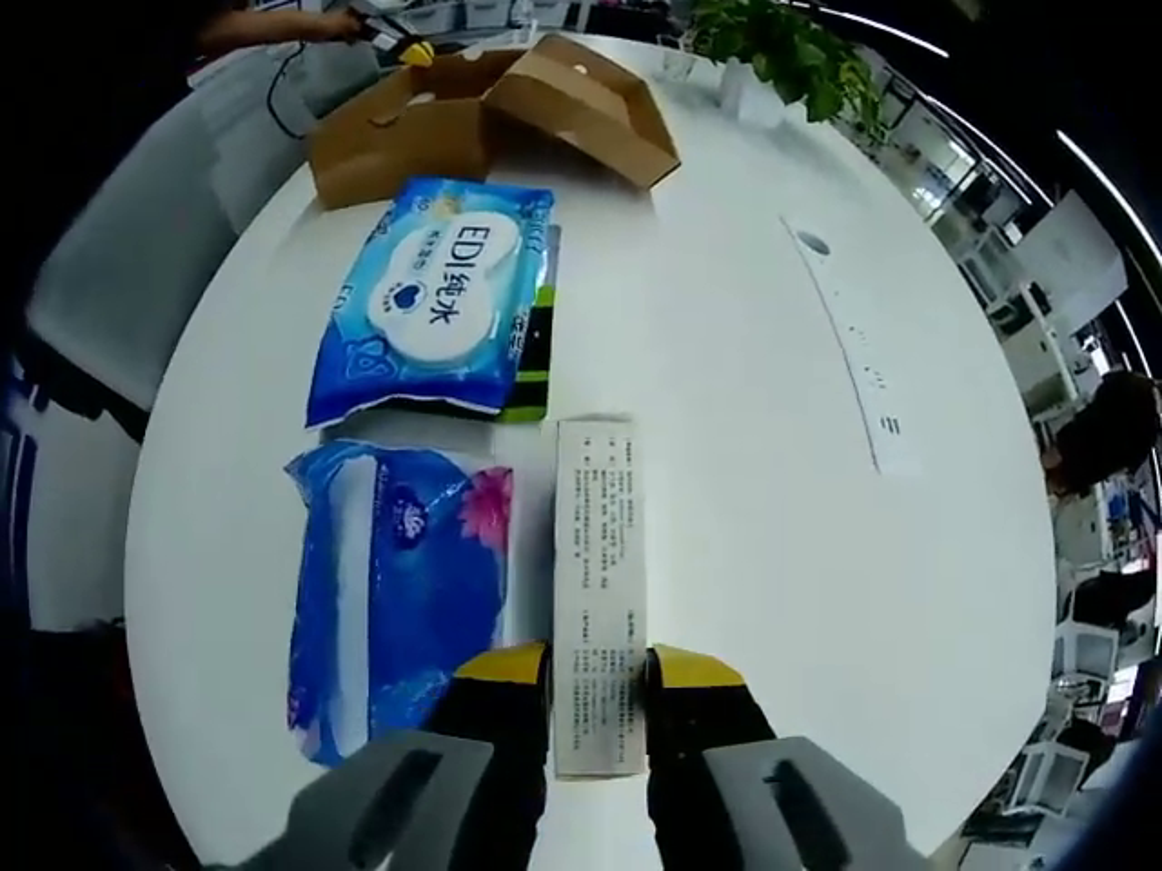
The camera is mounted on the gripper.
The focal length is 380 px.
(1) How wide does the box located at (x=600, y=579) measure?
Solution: It's about 2.7 cm across.
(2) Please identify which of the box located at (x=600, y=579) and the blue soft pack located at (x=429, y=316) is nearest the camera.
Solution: The box, it seems.
